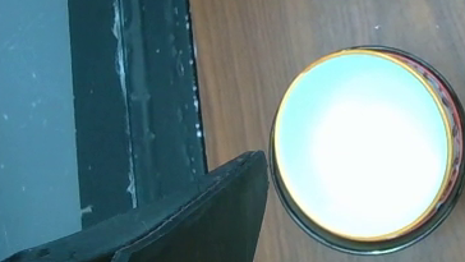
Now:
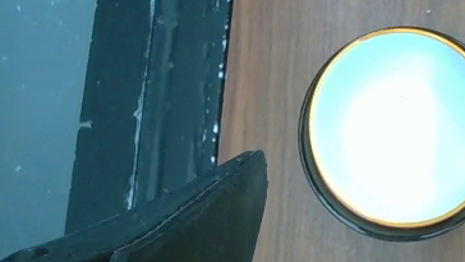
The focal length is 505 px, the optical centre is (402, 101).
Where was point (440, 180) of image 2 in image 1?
[407, 186]
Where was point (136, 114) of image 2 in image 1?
[129, 189]
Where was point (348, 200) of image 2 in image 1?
[327, 224]
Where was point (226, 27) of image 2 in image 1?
[195, 88]
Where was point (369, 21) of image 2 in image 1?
[324, 49]
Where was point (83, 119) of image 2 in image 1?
[83, 205]
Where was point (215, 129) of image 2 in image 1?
hidden
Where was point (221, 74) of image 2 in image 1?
[199, 133]
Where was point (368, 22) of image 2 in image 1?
[323, 51]
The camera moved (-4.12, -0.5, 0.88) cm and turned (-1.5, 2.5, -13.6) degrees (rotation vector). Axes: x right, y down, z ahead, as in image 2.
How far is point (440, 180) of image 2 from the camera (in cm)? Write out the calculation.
Same point in image 1: (407, 186)
Lens distortion: small
Corrected for the turn = (407, 186) rotated by (1.5, -2.5, 13.6) degrees = (367, 169)
Disparity in x = 367 - 440 = -73 px
Pixels from centre = 367 - 402 = -35 px
Depth = (focal length * move right - pixels from centre * move ahead) / disparity = (505 * (-4.12) - (-35) * 0.88) / (-73) = (-2080.6 - (-30.8)) / (-73) = -2049.8 / (-73) = 28.1 cm
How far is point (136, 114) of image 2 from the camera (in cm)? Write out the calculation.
Same point in image 1: (129, 189)
Lens distortion: small
Corrected for the turn = (129, 189) rotated by (1.5, -2.5, 13.6) degrees = (89, 107)
Disparity in x = 89 - 136 = -47 px
Pixels from centre = 89 - 402 = -313 px
Depth = (focal length * move right - pixels from centre * move ahead) / disparity = (505 * (-4.12) - (-313) * 0.88) / (-47) = (-2080.6 - (-275.44)) / (-47) = -1805.16 / (-47) = 38.4 cm
